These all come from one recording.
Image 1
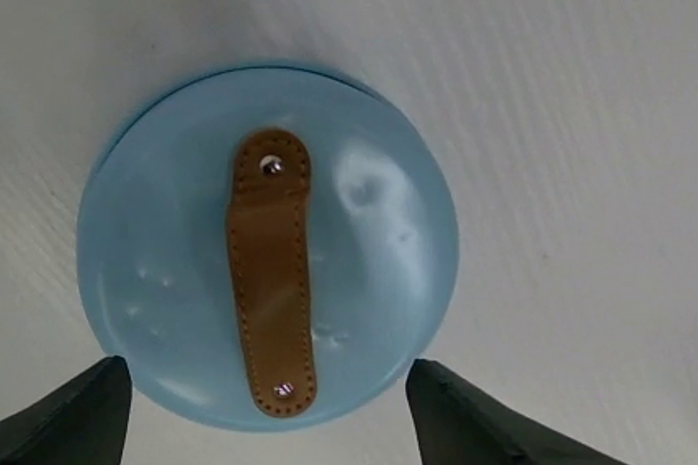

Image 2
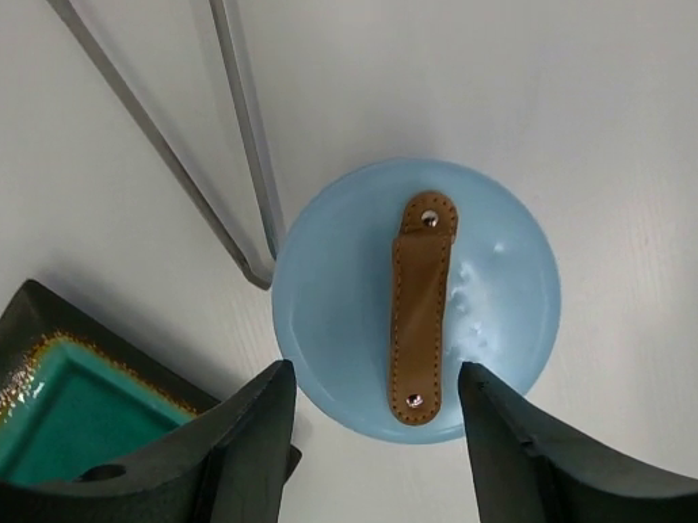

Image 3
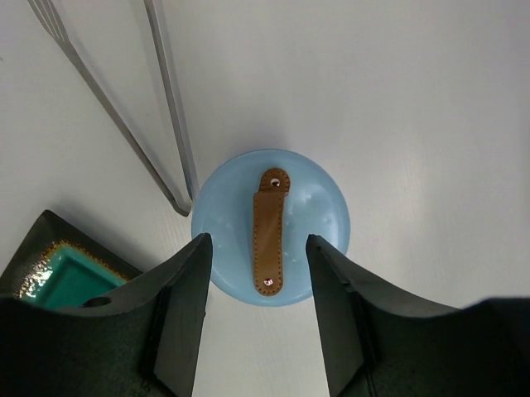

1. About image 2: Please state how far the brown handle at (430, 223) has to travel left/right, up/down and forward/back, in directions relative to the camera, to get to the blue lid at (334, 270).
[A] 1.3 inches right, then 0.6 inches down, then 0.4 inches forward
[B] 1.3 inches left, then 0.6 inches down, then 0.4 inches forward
[B]
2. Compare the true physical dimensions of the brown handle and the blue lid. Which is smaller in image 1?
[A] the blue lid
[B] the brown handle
[B]
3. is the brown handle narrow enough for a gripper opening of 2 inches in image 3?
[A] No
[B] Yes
[B]
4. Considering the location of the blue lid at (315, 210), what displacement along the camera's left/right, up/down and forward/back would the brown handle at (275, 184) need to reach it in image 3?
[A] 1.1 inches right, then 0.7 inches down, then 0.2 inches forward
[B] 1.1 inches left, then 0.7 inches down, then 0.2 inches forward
[A]
